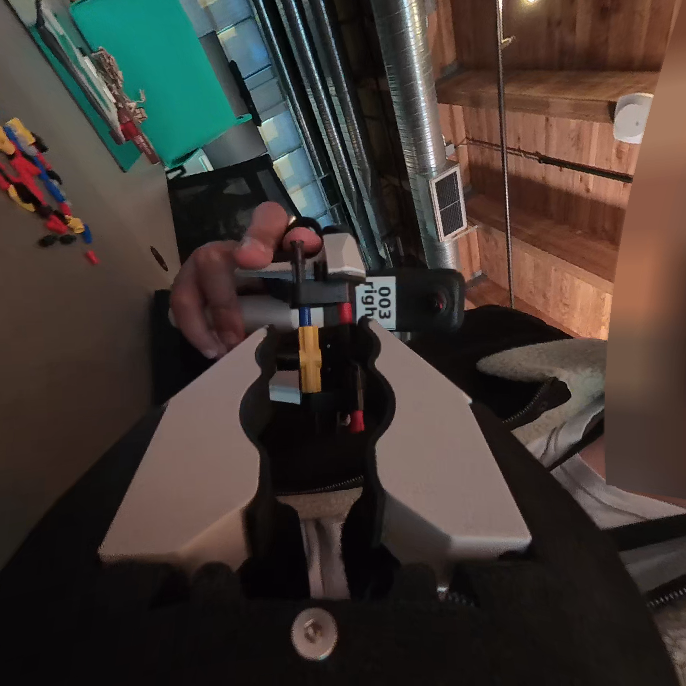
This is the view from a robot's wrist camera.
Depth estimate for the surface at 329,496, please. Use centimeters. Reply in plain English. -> Approximately 33.9 centimeters.
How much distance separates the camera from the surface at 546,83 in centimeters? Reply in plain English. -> Depth: 300.6 centimeters.
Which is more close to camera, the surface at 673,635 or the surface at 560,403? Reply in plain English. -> The surface at 673,635, I think.
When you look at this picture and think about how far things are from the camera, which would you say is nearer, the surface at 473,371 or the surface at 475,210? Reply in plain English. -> That would be the surface at 473,371.
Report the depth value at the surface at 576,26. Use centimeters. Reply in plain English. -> Around 283.1 centimeters.
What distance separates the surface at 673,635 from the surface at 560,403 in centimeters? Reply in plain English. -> Roughly 18.3 centimeters in a straight line.
